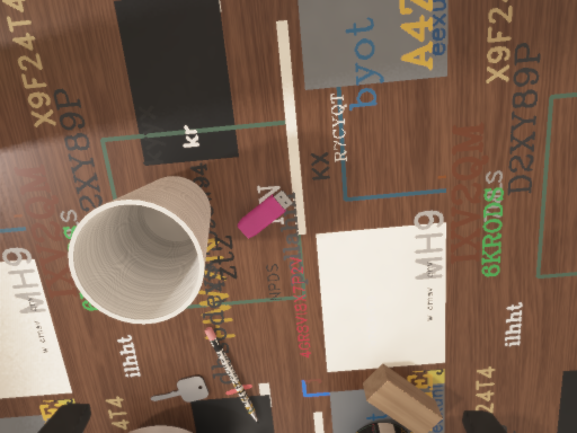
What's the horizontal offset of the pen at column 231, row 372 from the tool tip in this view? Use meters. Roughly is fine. Left 0.05 meters
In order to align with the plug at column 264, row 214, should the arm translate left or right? Left
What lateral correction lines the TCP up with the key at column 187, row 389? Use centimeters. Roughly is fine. Left 9 centimeters
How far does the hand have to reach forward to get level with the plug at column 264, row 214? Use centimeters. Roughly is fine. 29 centimeters
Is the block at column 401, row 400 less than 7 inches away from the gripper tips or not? No
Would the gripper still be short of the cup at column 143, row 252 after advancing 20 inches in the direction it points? No
